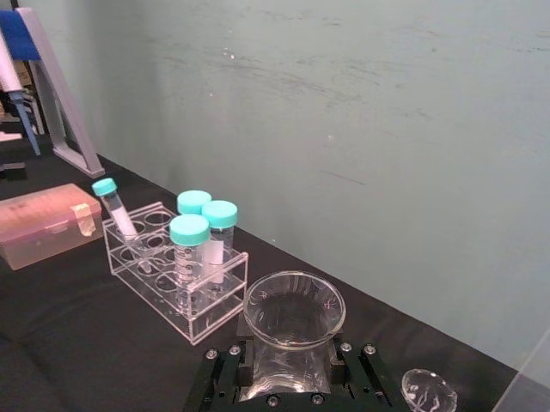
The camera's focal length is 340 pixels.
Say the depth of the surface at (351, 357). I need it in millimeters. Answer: About 133 millimeters.
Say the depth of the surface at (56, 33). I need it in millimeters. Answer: About 1410 millimeters.
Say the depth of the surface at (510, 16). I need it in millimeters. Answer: About 511 millimeters.
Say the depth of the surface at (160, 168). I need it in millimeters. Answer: About 1291 millimeters.
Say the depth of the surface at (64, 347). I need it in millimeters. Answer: About 316 millimeters.
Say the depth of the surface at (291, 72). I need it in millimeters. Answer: About 786 millimeters.
